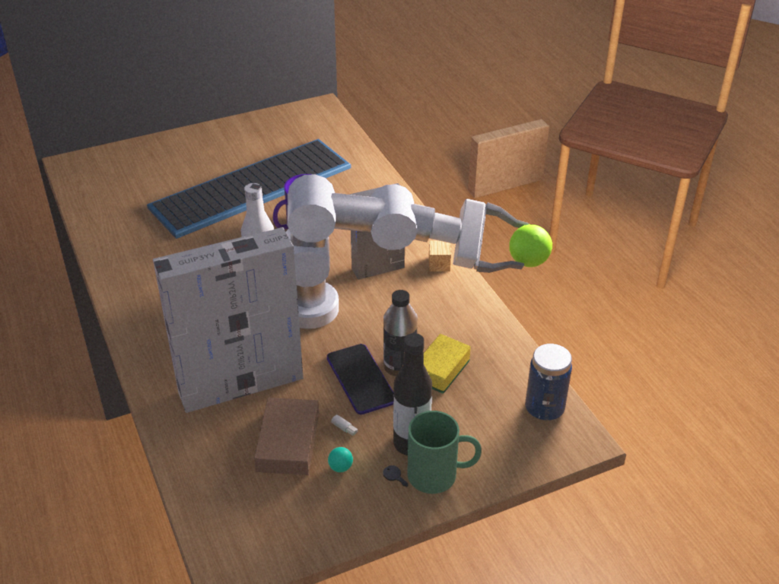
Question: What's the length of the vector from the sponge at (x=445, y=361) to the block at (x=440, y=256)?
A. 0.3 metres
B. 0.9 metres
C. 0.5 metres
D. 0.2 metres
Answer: A.

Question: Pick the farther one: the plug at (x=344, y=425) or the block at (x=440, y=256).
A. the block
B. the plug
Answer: A.

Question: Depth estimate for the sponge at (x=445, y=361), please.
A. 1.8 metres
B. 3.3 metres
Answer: A.

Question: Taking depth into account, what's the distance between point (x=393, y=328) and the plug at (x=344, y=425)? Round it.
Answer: 0.2 metres

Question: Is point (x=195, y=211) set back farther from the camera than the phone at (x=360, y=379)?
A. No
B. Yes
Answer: B.

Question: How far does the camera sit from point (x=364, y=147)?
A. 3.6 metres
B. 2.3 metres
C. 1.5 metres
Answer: B.

